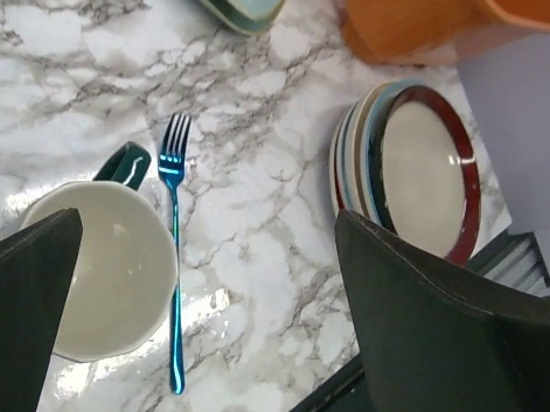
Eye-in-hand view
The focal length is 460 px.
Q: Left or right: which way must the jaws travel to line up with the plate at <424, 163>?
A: right
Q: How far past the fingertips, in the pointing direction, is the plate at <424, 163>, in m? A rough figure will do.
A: 0.25m
